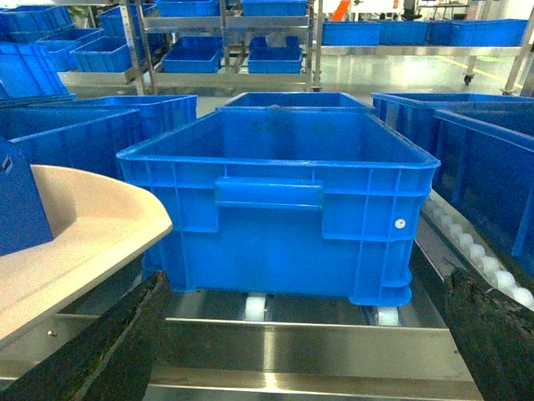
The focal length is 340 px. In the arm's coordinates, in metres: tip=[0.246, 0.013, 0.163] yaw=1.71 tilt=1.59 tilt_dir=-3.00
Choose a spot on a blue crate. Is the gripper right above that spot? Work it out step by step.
Blue crate: pixel (234, 205)
Going straight down, the gripper lands: below the picture
Error right in the picture: about -0.046 m
Error up in the picture: about 0.195 m
Picture right, in the arm's axes = (cos(yaw), sin(yaw)) = (cos(1.71), sin(1.71)) = (-0.139, 0.990)
Picture up, in the arm's axes = (-sin(yaw), cos(yaw)) = (-0.990, -0.139)
Move = error right * picture right + error up * picture up = -0.046 * (-0.139, 0.990) + 0.195 * (-0.990, -0.139) = (-0.187, -0.073) m
New position = tip + move = (0.246, 0.013) + (-0.187, -0.073) = (0.059, -0.060) m
Distance to move = sqrt((-0.187)^2 + (-0.073)^2) = 0.201 m
Lined up (within 0.02 m)? 0.201 >= 0.02, so no
